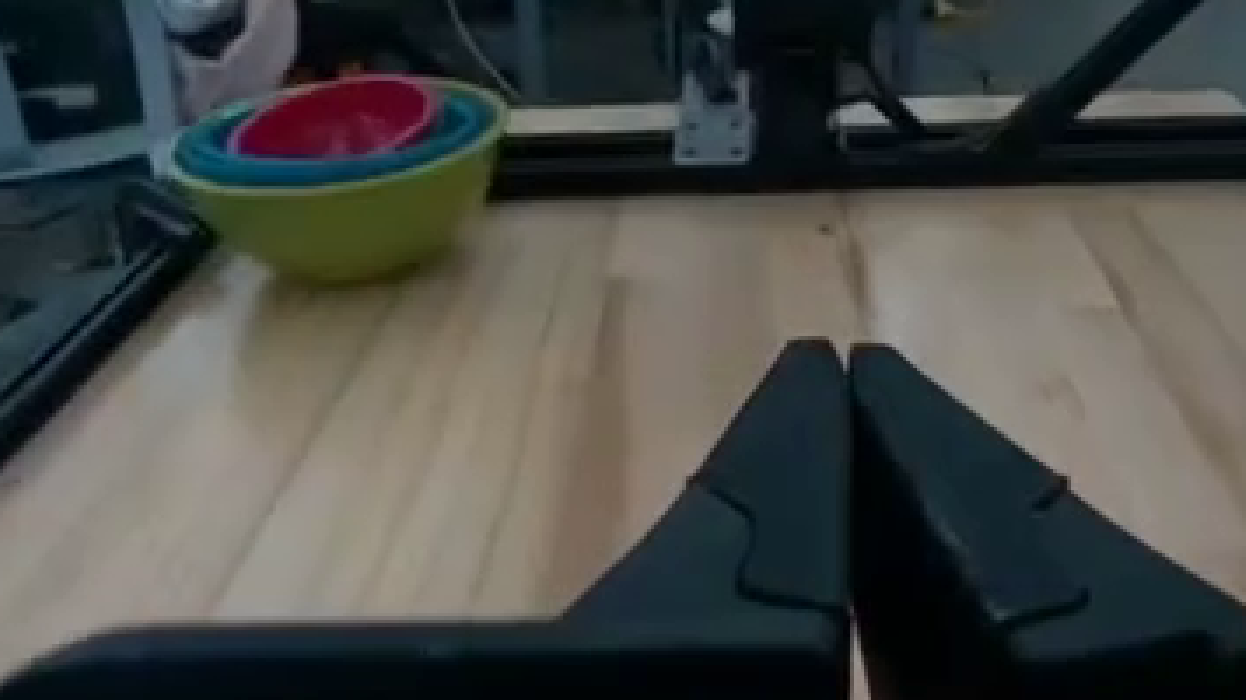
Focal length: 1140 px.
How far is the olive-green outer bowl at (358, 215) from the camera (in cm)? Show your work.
Actual span ~ 15.4 cm
Edge pixels: (214, 232), (498, 156)
Span in pixels = sqrt((498 - 214)**2 + (232 - 156)**2) = 294 px
Distance = focal length * actual span / span in pixels = 1140 * 15.4 / 294 = 59.7 cm
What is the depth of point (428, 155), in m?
0.611
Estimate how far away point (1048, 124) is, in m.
0.765
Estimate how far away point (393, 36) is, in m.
2.892
